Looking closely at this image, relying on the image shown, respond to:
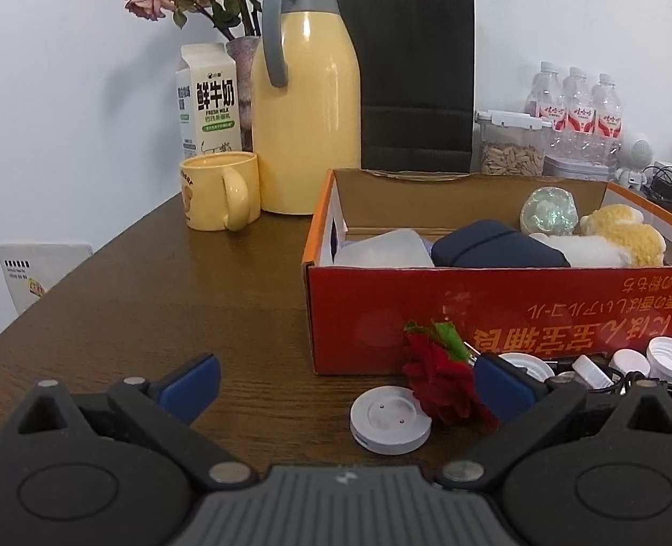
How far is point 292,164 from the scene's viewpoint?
455 millimetres

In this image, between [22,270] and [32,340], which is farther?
[22,270]

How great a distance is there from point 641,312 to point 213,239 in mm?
404

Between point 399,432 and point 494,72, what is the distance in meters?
0.657

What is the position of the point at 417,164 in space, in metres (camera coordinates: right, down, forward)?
(0.123, -0.164, 0.582)

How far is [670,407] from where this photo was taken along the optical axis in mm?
67

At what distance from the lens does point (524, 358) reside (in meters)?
0.202

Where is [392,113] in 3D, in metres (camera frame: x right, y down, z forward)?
(0.084, -0.237, 0.558)

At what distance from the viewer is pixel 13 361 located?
0.225m

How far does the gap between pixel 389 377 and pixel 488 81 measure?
60.6 centimetres

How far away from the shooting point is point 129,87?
67.1 cm

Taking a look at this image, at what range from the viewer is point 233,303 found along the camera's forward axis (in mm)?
305

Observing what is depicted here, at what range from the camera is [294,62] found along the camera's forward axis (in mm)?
403

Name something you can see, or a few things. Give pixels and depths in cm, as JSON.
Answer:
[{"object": "grey-white disc", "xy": [390, 422], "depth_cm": 18.3}, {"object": "black paper bag", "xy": [416, 72], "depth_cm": 52.6}, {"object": "yellow mug", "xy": [220, 190], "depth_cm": 41.8}, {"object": "milk carton", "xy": [206, 98], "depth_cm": 50.2}, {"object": "yellow jug", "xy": [305, 114], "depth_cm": 43.2}, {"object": "red cardboard box", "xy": [510, 312], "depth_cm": 19.9}]

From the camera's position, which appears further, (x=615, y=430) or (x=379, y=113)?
(x=379, y=113)

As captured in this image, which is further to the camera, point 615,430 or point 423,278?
point 423,278

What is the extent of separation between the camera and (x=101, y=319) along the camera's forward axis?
0.929ft

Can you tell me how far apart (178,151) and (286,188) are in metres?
0.385
